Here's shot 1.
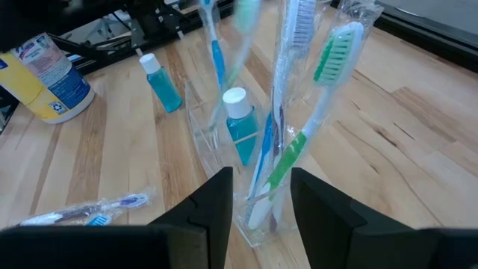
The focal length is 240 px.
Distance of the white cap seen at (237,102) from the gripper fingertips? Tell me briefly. About 120 mm from the white cap seen at (237,102).
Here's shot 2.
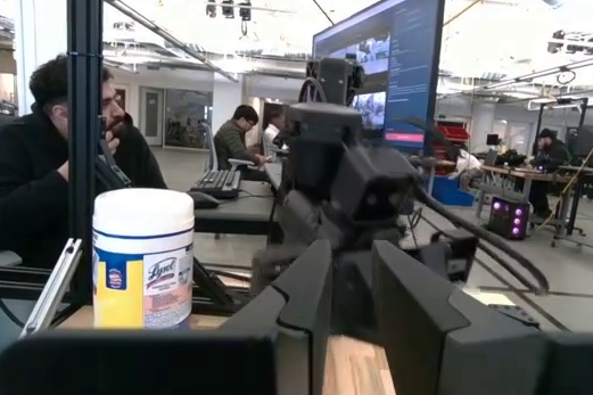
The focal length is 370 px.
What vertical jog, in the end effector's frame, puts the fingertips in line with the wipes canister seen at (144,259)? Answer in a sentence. The wipes canister seen at (144,259) is 147 mm down.
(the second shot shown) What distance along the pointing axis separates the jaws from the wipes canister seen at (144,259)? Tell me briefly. Roughly 241 mm ahead of the tips.
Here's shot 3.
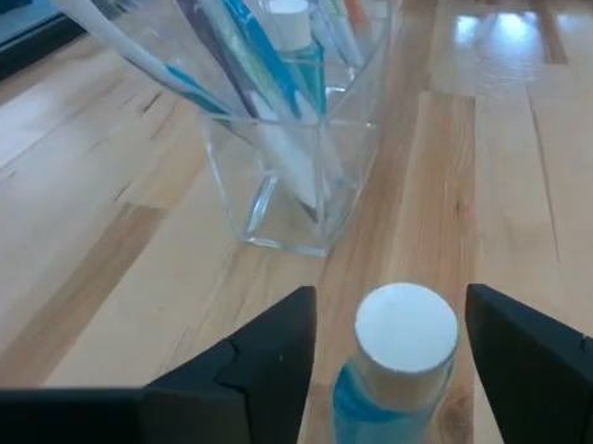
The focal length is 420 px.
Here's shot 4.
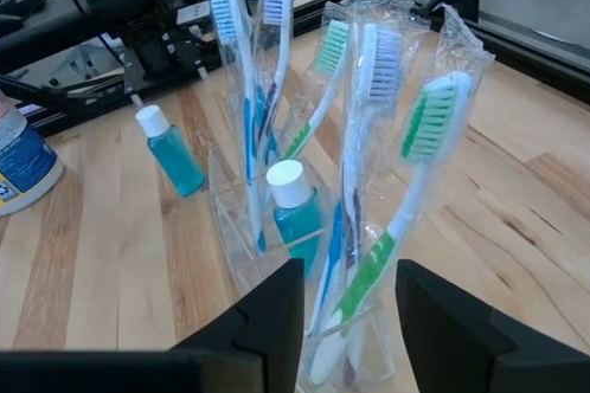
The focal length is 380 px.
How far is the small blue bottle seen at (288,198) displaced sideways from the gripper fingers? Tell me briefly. From here, 25 mm left.
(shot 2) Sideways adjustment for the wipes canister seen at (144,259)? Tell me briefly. 192 mm left, roughly.
